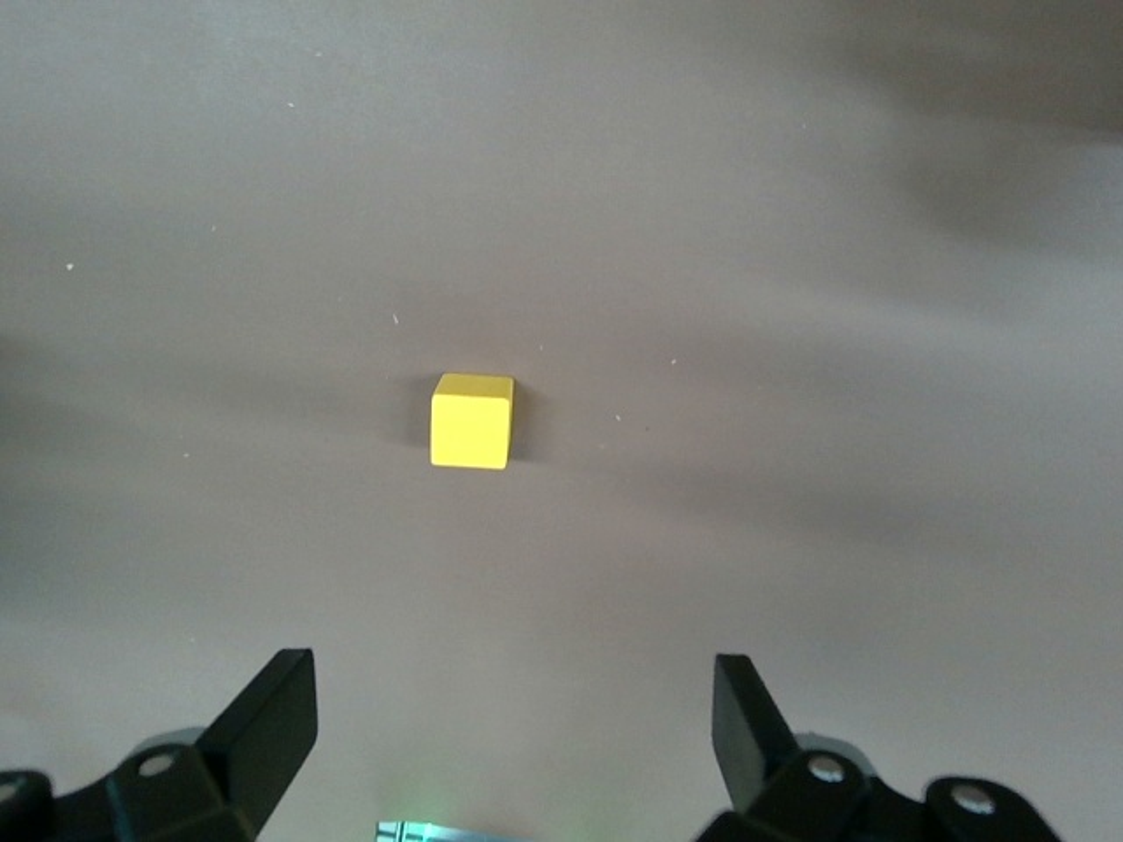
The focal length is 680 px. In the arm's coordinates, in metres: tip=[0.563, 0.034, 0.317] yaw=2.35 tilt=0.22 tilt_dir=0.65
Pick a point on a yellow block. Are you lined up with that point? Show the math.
Yellow block: pixel (469, 434)
Where the gripper would land: (558, 358)
Error right in the image ~ -0.057 m
Error up in the image ~ -0.039 m
Image right, in the arm's axes = (cos(yaw), sin(yaw)) = (cos(2.35), sin(2.35)) = (-0.703, 0.711)
Image up, in the arm's axes = (-sin(yaw), cos(yaw)) = (-0.711, -0.703)
Move = error right * image right + error up * image up = -0.057 * (-0.703, 0.711) + (-0.039) * (-0.711, -0.703) = (0.068, -0.013) m
New position = tip + move = (0.563, 0.034) + (0.068, -0.013) = (0.631, 0.021) m
Length of the move = sqrt(0.068**2 + (-0.013)**2) = 0.069 m
Lined up (within 0.02 m)? 0.069 >= 0.02, so no
